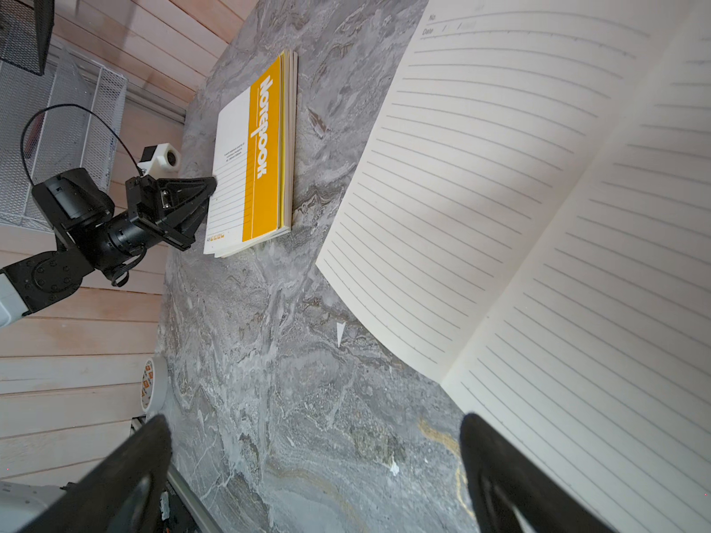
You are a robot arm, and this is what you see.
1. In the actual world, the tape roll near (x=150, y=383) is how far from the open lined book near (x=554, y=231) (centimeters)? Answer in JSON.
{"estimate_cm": 64.2}
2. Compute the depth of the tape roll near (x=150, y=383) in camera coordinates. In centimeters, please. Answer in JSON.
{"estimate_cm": 51.9}
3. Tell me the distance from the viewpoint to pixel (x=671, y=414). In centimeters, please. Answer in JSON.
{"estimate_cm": 13.4}
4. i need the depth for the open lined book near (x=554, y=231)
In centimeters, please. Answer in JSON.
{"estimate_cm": 16.7}
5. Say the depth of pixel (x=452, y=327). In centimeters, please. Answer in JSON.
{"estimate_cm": 19.3}
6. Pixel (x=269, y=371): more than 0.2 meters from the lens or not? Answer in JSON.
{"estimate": true}
